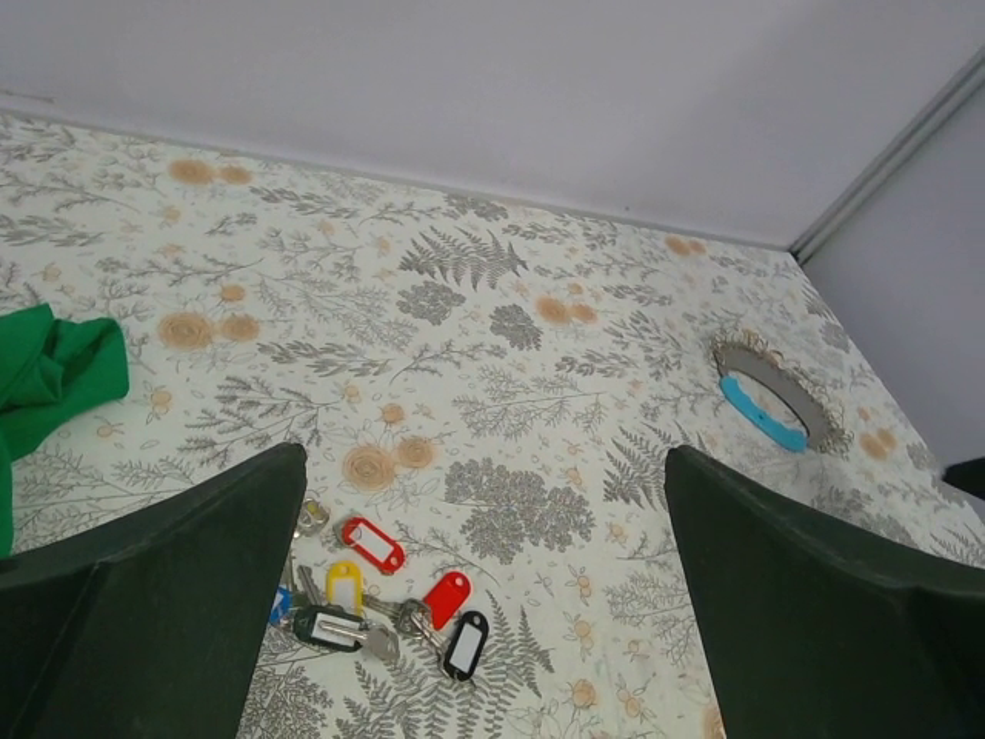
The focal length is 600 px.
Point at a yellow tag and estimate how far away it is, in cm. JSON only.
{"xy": [343, 581], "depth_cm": 39.4}
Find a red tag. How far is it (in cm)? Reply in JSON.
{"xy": [453, 588], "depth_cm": 41.8}
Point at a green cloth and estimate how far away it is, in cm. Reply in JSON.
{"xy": [63, 368], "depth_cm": 38.6}
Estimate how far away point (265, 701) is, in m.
0.339
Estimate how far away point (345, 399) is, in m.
0.482
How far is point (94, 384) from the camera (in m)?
0.394
